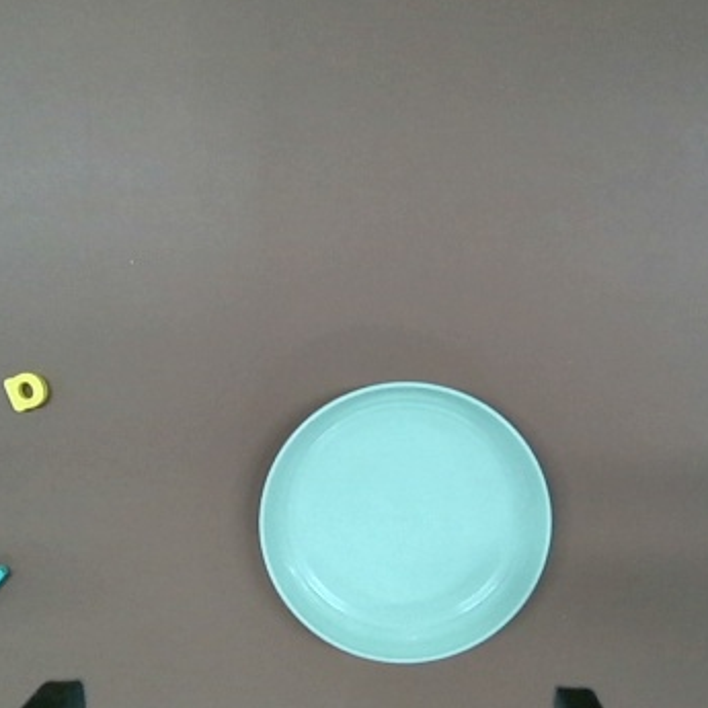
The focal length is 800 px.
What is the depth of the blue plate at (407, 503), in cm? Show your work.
Physical size ≈ 19.9 cm
Edge pixels: (261, 522), (551, 522)
Size in the image = 551 - 261 = 290 px
Depth = focal length · physical size / size in the image = 800 · 19.9 / 290 = 54.9 cm
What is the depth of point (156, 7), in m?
0.510
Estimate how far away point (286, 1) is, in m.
0.510
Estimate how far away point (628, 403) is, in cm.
55.3
